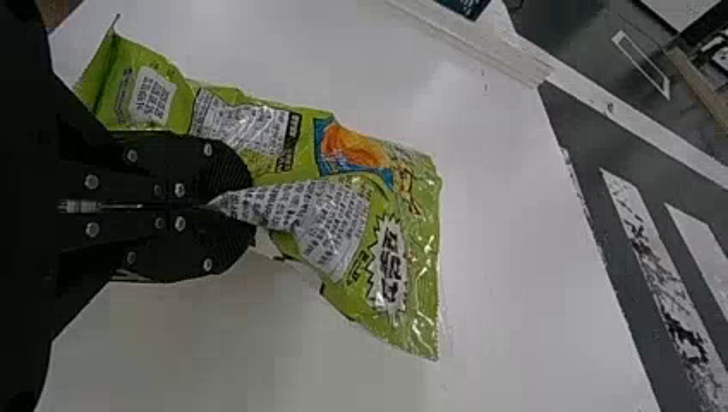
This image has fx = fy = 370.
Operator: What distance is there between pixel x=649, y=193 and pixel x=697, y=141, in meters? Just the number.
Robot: 2.399
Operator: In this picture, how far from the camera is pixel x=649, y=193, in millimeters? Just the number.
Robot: 2758
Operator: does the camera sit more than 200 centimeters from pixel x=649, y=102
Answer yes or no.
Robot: yes
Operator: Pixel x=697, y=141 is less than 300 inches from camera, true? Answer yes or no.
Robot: yes
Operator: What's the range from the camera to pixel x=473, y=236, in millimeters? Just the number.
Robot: 379
